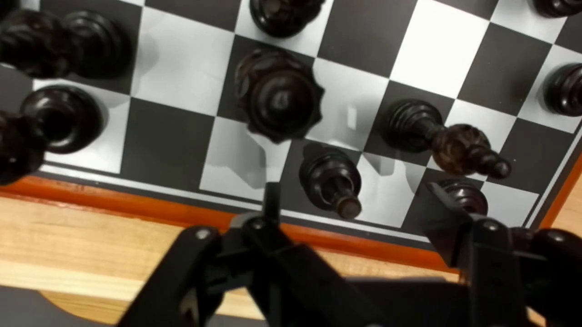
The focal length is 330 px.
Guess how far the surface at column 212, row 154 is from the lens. 17 centimeters.
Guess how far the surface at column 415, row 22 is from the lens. 16 centimeters.
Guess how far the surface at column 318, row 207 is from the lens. 17 centimeters.
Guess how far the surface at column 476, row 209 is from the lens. 18 centimeters.
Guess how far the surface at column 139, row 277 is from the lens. 21 centimeters.
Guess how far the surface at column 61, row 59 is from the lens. 10 centimeters.
